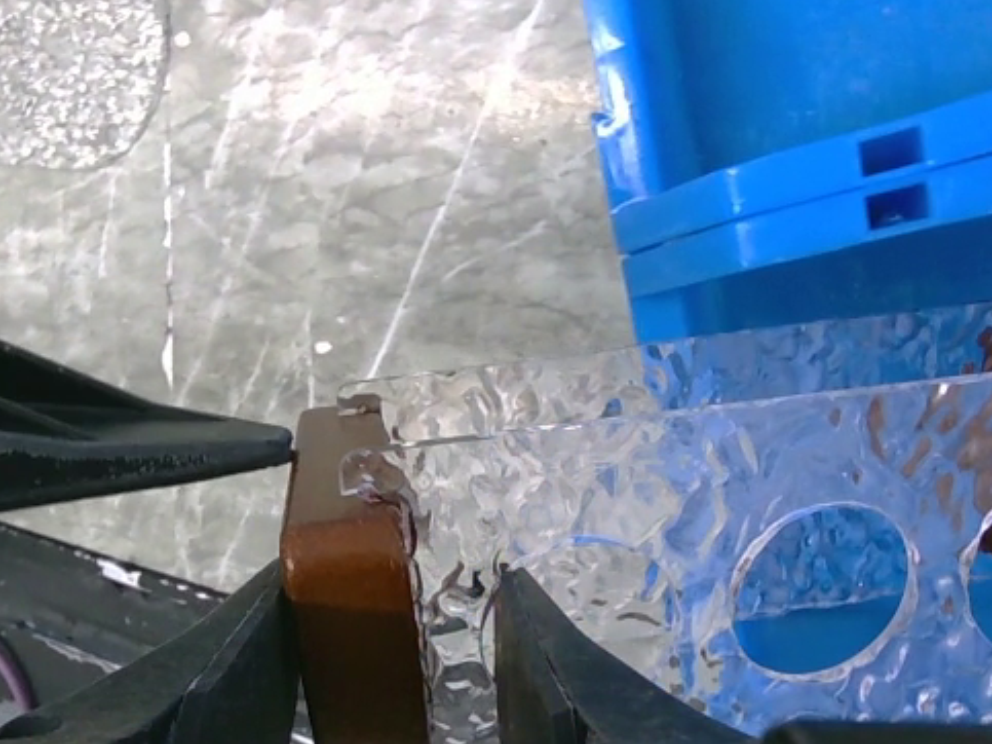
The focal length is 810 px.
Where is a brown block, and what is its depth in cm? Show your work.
Pixel: (344, 543)
Edges: (298, 630), (414, 616)
Span in pixels = √((414 − 298)² + (630 − 616)²) = 117 px
Real span ≈ 1.8 cm
Depth = focal length × real span ÷ span in pixels = 810 × 1.8 ÷ 117 = 12.5 cm
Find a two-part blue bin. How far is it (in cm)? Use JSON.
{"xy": [824, 153], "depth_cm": 16.1}
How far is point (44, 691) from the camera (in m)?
0.491
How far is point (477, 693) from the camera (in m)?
0.135
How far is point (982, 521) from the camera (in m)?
0.144
